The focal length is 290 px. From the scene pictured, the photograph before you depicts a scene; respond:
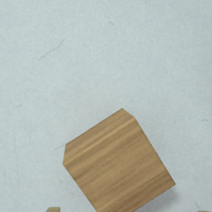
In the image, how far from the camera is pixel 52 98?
23.5 centimetres

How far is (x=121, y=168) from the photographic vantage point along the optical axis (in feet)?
0.617

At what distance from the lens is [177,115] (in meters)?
0.247

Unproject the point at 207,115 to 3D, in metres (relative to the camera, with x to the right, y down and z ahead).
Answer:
(0.089, 0.008, 0.250)

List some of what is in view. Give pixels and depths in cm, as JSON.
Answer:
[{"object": "block", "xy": [116, 167], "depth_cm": 18.8}]

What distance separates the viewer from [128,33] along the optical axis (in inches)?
9.26

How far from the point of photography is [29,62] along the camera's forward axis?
0.754ft

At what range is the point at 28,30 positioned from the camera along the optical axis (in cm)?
22.7

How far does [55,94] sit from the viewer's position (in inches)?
9.24

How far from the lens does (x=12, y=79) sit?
230 millimetres
